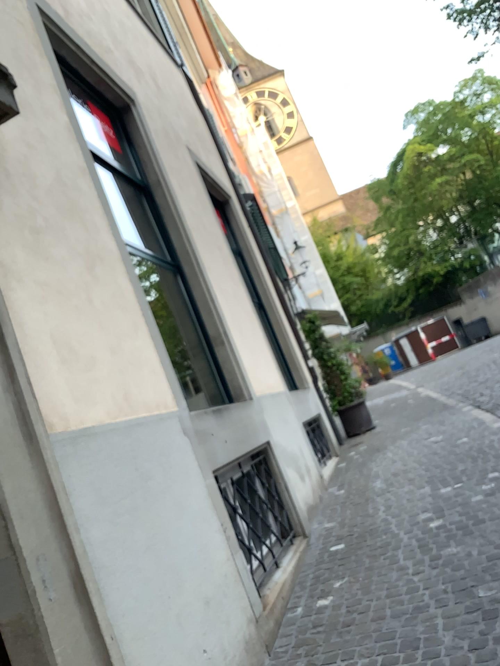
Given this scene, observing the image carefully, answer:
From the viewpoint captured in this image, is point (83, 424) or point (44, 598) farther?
point (83, 424)

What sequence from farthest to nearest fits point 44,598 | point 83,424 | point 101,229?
1. point 101,229
2. point 83,424
3. point 44,598

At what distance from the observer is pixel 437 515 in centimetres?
404

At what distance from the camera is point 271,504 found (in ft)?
14.4

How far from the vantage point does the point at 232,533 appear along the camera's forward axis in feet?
11.1

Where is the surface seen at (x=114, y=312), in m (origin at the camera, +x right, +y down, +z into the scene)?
(-0.75, -0.10, 3.11)

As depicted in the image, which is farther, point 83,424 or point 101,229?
point 101,229

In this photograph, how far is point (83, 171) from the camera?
11.3ft

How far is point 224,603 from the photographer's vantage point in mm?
2848

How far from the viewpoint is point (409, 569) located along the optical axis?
3365 mm

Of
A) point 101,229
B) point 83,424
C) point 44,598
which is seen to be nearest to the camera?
point 44,598

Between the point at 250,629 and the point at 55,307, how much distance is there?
6.47 ft

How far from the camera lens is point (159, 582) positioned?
7.83 feet

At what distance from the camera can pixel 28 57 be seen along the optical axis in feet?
11.6

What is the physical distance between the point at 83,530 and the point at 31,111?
238 centimetres

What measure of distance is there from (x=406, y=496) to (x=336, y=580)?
4.33 feet

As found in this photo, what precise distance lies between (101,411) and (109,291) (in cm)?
85

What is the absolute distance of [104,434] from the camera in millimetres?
2471

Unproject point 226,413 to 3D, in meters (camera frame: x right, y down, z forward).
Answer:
(-0.18, 0.62, 4.25)

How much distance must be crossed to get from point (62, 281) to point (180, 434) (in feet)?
3.54

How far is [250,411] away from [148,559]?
7.56 ft

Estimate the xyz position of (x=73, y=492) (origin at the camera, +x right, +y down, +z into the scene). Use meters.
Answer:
(-0.66, 0.60, 2.09)
